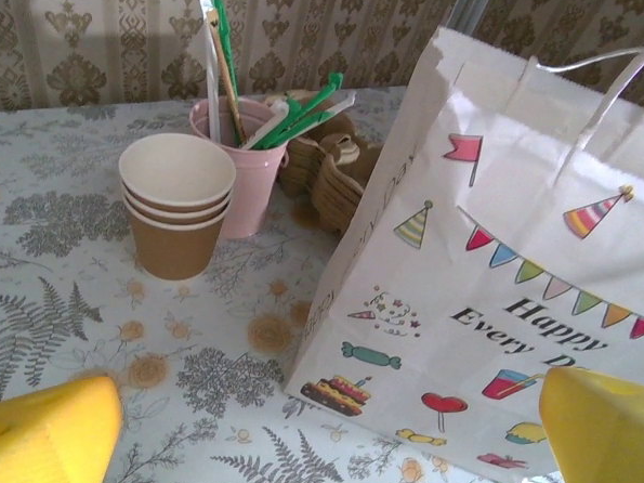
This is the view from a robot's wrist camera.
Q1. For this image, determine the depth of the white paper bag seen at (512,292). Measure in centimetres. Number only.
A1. 20.9

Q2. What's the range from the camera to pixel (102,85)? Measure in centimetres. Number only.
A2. 55.6

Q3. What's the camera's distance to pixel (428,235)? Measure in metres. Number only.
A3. 0.211

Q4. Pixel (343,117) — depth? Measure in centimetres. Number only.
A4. 51.3

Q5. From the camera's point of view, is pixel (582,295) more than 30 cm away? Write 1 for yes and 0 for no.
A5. 0

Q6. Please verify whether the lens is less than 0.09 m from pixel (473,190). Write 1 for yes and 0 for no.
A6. 0

